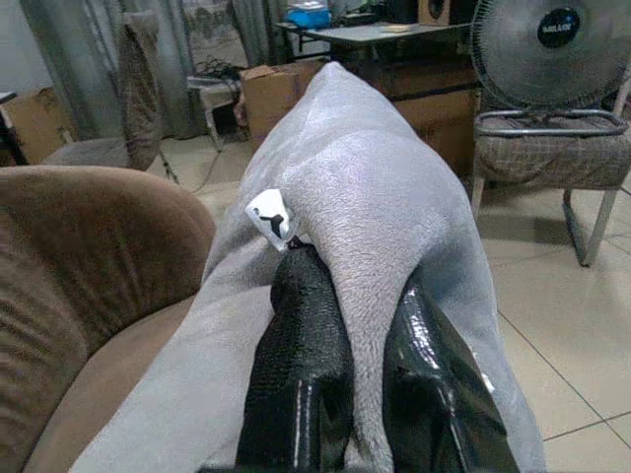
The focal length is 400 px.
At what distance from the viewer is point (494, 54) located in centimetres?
118.6

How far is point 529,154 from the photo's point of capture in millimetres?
1149

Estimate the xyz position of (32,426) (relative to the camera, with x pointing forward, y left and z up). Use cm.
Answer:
(58.4, 40.6, -26.9)

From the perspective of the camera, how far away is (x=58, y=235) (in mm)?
682

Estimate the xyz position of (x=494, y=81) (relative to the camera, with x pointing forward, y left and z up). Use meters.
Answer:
(1.232, -0.544, 0.479)

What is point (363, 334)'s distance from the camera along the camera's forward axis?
62 millimetres

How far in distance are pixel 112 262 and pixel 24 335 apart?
0.580 ft

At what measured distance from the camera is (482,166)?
1.212 meters

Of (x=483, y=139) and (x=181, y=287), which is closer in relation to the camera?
(x=181, y=287)

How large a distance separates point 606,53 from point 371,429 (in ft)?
4.567

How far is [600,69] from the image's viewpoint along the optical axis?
1121 millimetres

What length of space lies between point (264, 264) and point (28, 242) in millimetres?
694

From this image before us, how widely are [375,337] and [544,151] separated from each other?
1.274 meters

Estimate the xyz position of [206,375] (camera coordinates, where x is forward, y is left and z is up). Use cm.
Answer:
(10.0, 2.7, -3.4)

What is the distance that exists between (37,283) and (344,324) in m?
0.744

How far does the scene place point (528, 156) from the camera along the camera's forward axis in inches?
45.26

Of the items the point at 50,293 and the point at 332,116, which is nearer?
the point at 332,116

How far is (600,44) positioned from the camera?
107.3 centimetres

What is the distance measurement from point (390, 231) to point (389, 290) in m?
0.012

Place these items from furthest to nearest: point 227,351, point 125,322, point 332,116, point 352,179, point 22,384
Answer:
point 125,322
point 22,384
point 332,116
point 227,351
point 352,179

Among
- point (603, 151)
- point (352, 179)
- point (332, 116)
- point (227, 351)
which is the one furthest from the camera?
point (603, 151)

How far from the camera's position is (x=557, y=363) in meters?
1.016

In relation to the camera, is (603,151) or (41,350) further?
(603,151)
